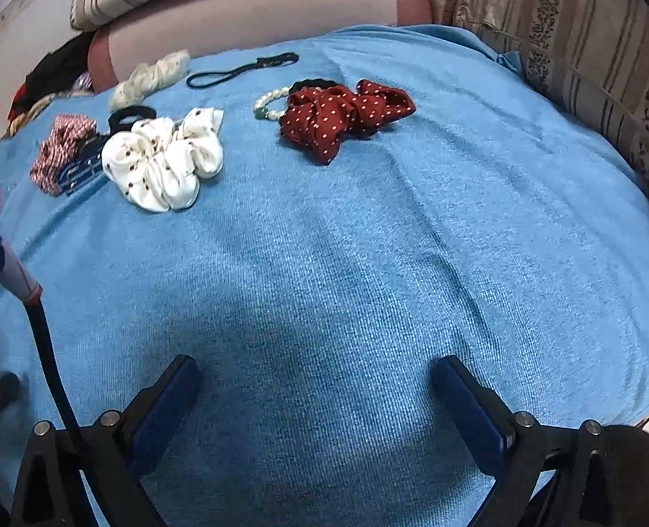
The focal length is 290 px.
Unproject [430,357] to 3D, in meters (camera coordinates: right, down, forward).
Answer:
(0.043, 0.038, 0.105)

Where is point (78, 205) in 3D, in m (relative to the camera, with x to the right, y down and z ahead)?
(-0.209, -0.052, 0.171)

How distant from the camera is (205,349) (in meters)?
0.112

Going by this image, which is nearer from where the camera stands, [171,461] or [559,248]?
[171,461]

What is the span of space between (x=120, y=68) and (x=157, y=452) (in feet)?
2.316

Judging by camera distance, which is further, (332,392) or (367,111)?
(367,111)

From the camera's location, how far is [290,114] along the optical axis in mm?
179

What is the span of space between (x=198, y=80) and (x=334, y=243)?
31.5 cm

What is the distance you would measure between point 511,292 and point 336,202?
104mm

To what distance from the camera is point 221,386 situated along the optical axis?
10.3 cm

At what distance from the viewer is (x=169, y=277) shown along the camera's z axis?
0.132 m

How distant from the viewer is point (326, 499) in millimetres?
78

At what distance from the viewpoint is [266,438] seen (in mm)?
92

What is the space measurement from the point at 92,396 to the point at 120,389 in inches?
0.80

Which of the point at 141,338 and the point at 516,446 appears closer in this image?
the point at 516,446

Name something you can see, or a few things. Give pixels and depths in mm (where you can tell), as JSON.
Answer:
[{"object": "white dotted scrunchie", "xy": [165, 161], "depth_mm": 143}, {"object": "pink sofa cushion", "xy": [252, 10]}, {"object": "thin black headband", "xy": [238, 71], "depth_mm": 291}, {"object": "red polka-dot scrunchie", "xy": [340, 117], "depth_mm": 163}, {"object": "cream scrunchie", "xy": [150, 76], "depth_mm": 274}, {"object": "pearl bracelet", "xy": [268, 106]}]

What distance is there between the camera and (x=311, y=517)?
0.243 ft

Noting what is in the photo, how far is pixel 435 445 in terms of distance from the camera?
0.286 feet
